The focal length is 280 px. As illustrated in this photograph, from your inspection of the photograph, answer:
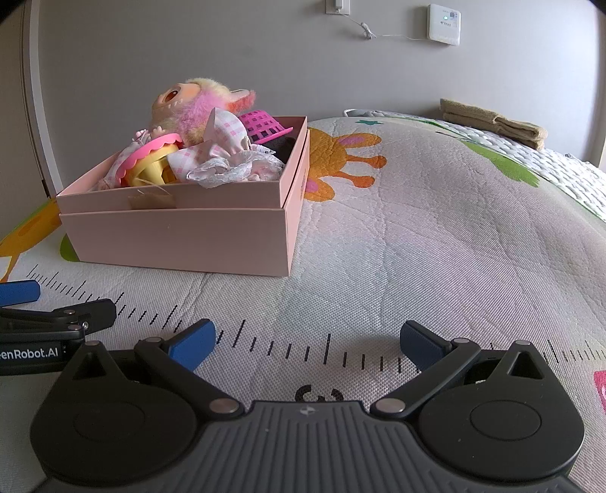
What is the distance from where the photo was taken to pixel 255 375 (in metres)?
0.135

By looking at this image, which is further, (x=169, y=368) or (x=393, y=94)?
(x=393, y=94)

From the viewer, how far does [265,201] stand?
142mm

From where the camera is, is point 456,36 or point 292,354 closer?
point 292,354

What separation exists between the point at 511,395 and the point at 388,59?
1.112 m

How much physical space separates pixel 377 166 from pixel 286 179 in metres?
0.212

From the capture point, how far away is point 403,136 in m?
0.376

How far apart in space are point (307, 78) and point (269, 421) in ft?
3.569

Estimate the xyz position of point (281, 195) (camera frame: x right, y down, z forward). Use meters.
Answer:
(-0.013, -0.031, 0.142)

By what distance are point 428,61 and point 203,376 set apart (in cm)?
116.4

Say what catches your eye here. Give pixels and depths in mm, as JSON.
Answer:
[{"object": "play mat", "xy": [436, 243], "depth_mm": 224}, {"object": "magenta basket", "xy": [265, 127], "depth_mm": 198}]

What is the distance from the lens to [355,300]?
0.582ft

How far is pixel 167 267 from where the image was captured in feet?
0.613

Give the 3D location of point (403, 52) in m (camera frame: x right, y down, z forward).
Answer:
(0.357, -0.755, 0.795)

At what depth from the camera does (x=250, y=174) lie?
0.150 metres

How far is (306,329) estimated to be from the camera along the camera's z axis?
16.0cm

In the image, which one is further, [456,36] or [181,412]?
[456,36]

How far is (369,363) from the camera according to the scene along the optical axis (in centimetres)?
14.1
